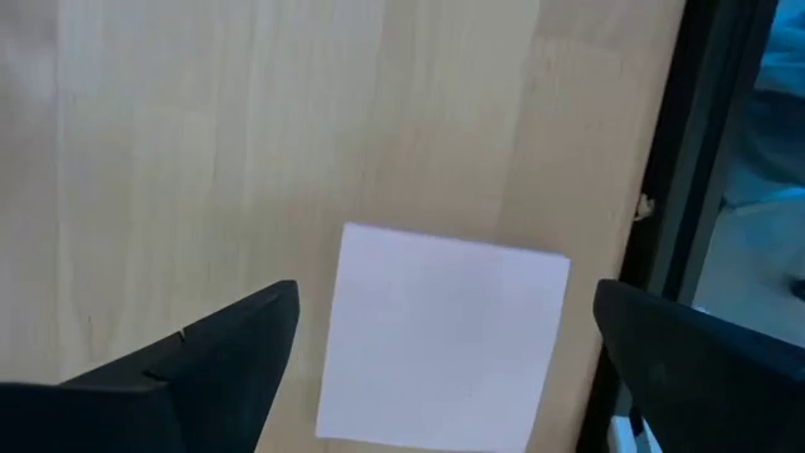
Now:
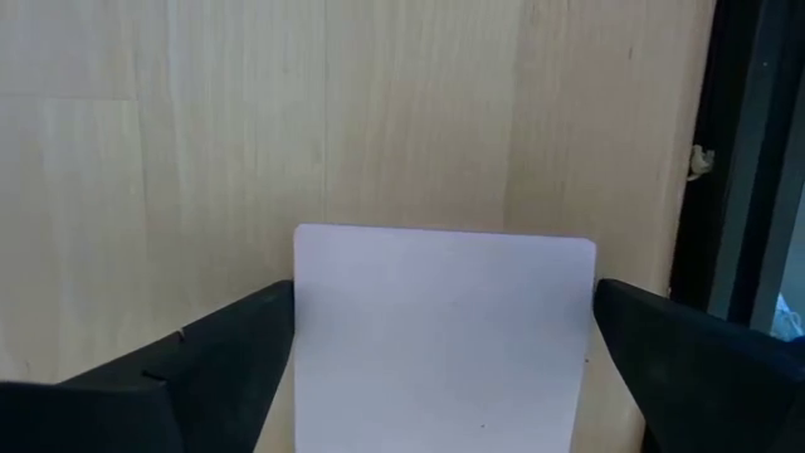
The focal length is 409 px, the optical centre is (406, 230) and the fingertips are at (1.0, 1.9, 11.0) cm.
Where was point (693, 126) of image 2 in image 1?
[642, 179]
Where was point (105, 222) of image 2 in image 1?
[175, 206]
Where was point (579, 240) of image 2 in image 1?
[558, 258]
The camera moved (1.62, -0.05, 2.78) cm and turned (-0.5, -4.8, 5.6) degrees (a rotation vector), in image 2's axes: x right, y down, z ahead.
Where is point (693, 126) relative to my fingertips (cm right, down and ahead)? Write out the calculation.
Match in image 1: (642, 179)
Lens distortion: small
Without the rotation = (642, 179) rotated by (0.5, 4.8, -5.6) degrees = (684, 147)
Disparity in y = 147 - 126 = 21 px
Pixels from centre = 147 - 230 = -83 px
Depth = (focal length · move down - pixels from centre · move ahead) / disparity = (409 · (-0.05) - (-83) · 2.78) / 21 = (-20.45 - (-230.74)) / 21 = 210.29 / 21 = 10.0 cm
Right of the camera = (x - centre x) · depth / focal length = (693 - 406) · 10.0 / 409 = 7.0 cm
Down from the camera = (y - centre y) · depth / focal length = (126 - 230) · 10.0 / 409 = -2.5 cm
Offset = (right, down, depth) - fingertips = (7.0, -2.5, 10.0) - (1.0, 1.9, 11.0) = (6.0, -4.4, -1.0) cm
Between the fingers? no
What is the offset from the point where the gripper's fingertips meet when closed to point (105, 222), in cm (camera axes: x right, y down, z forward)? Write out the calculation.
Match in image 1: (175, 206)
Lens distortion: small
Without the rotation = (175, 206) rotated by (0.5, 4.8, -5.6) degrees = (217, 224)
Disparity in x = 217 - 105 = 112 px
Pixels from centre = 217 - 406 = -189 px
Depth = (focal length · move right - pixels from centre · move ahead) / disparity = (409 · 1.62 - (-189) · 2.78) / 112 = (662.58 - (-525.42)) / 112 = 1188 / 112 = 10.6 cm
Right of the camera = (x - centre x) · depth / focal length = (105 - 406) · 10.6 / 409 = -7.8 cm
Down from the camera = (y - centre y) · depth / focal length = (222 - 230) · 10.6 / 409 = -0.2 cm
Offset = (right, down, depth) - fingertips = (-7.8, -0.2, 10.6) - (1.0, 1.9, 11.0) = (-8.8, -2.1, -0.4) cm
Between the fingers? no
